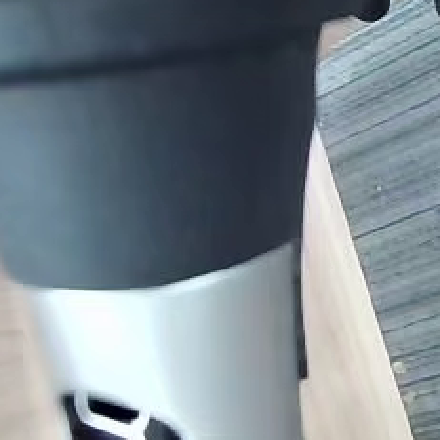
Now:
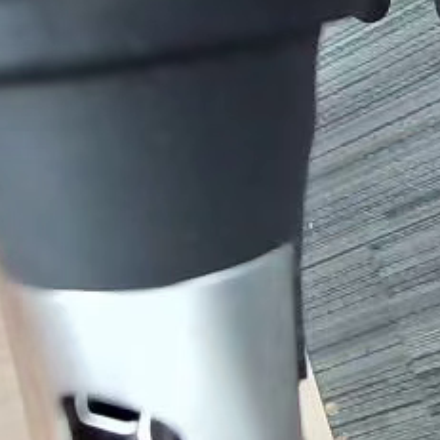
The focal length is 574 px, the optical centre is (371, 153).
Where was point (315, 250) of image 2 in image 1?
[383, 213]
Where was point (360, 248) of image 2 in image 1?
[428, 212]
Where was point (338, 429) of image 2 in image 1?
[405, 388]
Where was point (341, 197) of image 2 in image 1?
[409, 161]
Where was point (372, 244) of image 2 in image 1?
out of view
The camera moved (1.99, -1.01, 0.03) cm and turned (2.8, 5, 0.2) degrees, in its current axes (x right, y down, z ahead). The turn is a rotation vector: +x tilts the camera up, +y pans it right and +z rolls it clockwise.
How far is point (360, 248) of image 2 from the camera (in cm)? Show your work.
Same point in image 1: (428, 212)
Lens distortion: small
Corrected for the turn = (428, 212) rotated by (-2.8, -5, -0.2) degrees = (378, 240)
Disparity in x = 378 - 360 = 18 px
Pixels from centre = 378 - 371 = 7 px
Depth = (focal length * move right - pixels from centre * move ahead) / disparity = (574 * 1.99 - 7 * 0.03) / 18 = (1142.26 - 0.21) / 18 = 1142.05 / 18 = 63.4 cm
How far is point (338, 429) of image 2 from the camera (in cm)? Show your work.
Same point in image 1: (405, 388)
Lens distortion: small
Corrected for the turn = (405, 388) rotated by (-2.8, -5, -0.2) degrees = (356, 421)
Disparity in x = 356 - 338 = 18 px
Pixels from centre = 356 - 371 = -15 px
Depth = (focal length * move right - pixels from centre * move ahead) / disparity = (574 * 1.99 - (-15) * 0.03) / 18 = (1142.26 - (-0.45)) / 18 = 1142.71 / 18 = 63.5 cm
